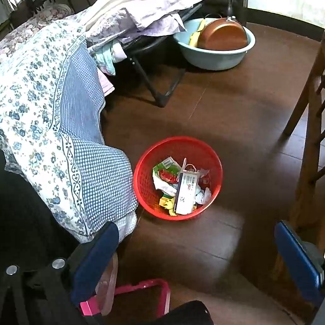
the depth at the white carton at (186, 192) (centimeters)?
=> 46.6 centimeters.
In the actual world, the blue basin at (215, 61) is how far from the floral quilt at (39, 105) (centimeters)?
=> 72.5 centimeters.
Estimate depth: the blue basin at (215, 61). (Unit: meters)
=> 0.753 meters.
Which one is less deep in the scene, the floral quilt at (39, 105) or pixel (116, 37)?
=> The floral quilt at (39, 105).
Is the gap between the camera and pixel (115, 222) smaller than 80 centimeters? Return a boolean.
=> True
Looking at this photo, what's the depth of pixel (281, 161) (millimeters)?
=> 571 millimeters.
